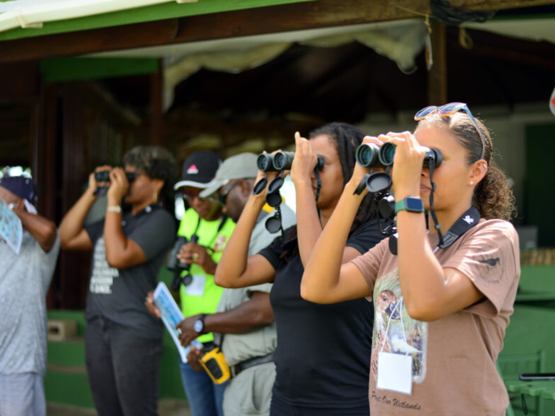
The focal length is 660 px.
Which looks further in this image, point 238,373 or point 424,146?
point 238,373

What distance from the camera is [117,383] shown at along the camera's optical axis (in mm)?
3334

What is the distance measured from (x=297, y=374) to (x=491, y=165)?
3.00 ft

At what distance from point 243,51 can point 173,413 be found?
288cm

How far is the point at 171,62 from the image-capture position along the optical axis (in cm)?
557

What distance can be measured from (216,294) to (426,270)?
1.85m

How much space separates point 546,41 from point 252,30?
121 inches

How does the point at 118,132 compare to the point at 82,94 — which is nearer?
the point at 82,94

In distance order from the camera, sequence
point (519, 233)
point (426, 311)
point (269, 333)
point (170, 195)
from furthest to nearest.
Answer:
point (170, 195) → point (519, 233) → point (269, 333) → point (426, 311)

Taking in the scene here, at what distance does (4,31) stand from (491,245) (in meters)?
2.98

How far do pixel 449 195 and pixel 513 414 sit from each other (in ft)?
6.56

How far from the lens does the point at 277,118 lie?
331 inches

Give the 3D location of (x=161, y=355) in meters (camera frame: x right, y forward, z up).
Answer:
(-0.63, 3.57, -0.80)

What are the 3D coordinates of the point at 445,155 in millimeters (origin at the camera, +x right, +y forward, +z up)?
(409, 1597, 128)

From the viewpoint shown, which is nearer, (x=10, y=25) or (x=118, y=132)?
(x=10, y=25)

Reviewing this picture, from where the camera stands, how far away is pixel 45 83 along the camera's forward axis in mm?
6084

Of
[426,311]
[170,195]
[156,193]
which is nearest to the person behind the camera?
[426,311]

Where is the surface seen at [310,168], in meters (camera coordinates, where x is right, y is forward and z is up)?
(0.11, 2.16, 0.13)

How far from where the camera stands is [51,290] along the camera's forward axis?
19.8ft

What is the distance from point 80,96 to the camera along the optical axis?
630cm

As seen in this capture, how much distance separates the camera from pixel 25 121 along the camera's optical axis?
21.6ft

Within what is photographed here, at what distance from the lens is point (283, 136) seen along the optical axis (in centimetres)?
832

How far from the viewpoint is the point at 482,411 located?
1462 mm
